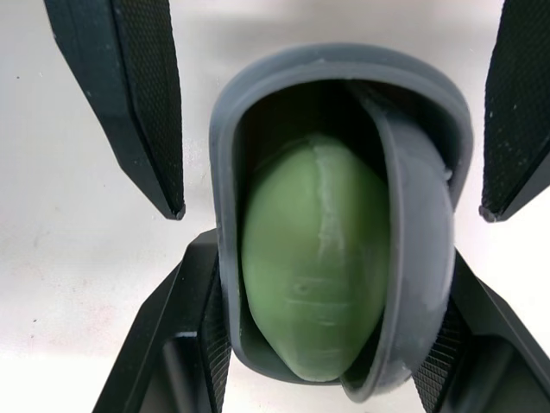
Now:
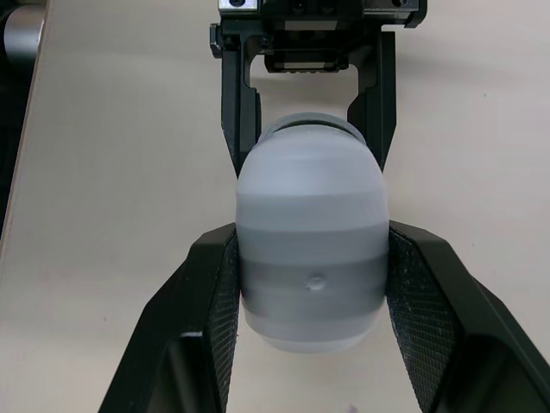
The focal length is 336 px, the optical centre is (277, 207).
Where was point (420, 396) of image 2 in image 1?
on the gripper
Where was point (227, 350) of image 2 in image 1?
on the gripper
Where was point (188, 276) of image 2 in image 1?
on the gripper
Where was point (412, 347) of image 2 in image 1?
on the gripper
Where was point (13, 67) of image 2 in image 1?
out of view
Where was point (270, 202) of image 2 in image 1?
moved
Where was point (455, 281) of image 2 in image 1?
on the gripper
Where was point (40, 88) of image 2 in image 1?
out of view
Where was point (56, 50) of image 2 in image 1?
out of view
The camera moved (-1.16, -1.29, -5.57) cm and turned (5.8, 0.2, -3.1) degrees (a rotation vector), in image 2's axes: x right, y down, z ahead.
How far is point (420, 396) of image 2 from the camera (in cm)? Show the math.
Same point in image 1: it moves with the camera, so can't triangulate
Depth ≈ 7.0 cm
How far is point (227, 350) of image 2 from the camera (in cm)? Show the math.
Same point in image 1: it moves with the camera, so can't triangulate
Depth ≈ 7.3 cm
